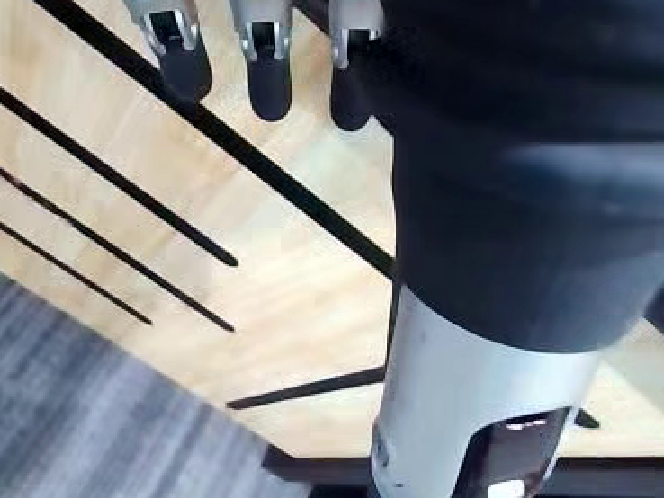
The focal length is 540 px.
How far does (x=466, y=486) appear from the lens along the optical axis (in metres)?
0.082

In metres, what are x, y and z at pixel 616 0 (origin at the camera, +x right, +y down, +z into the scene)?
(0.024, -0.021, 0.047)

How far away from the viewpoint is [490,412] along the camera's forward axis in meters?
0.073

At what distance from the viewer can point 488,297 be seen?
66 millimetres

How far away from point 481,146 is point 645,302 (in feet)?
0.099

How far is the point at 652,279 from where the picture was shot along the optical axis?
62 millimetres

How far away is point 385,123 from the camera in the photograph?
0.067 meters

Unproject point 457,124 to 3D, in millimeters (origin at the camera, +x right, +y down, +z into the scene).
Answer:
(13, -13, 56)

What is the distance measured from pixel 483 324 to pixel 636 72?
33 mm

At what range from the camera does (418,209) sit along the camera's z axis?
68mm

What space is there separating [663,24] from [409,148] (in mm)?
27

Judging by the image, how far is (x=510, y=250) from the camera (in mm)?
61

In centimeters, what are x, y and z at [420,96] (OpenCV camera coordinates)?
(0.9, -1.7, 5.9)

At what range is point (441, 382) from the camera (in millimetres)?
76

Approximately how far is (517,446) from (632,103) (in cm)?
4.9

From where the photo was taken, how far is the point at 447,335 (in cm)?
7.3
